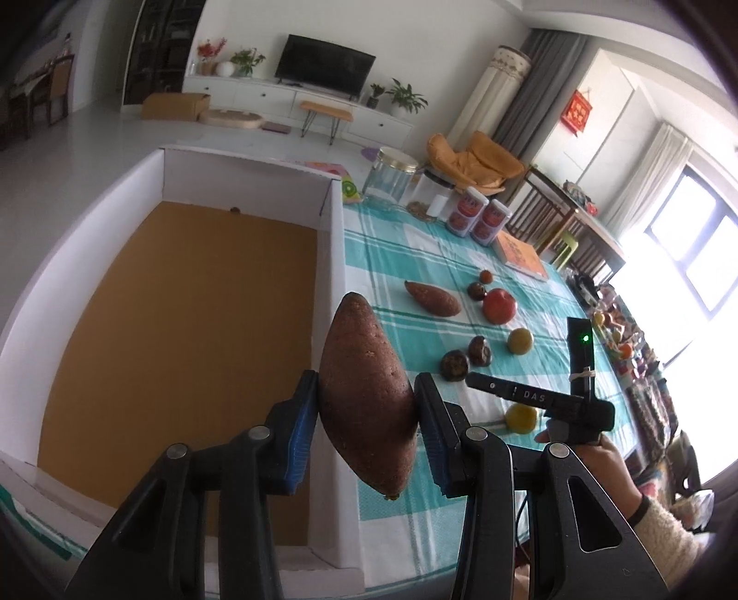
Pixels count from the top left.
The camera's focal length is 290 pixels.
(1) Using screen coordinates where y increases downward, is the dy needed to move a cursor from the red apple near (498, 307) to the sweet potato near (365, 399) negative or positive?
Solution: positive
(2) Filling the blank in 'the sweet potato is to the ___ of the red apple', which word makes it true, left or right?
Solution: left
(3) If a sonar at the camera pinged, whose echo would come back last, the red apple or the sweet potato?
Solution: the red apple
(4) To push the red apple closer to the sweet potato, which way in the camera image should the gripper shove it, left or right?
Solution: left
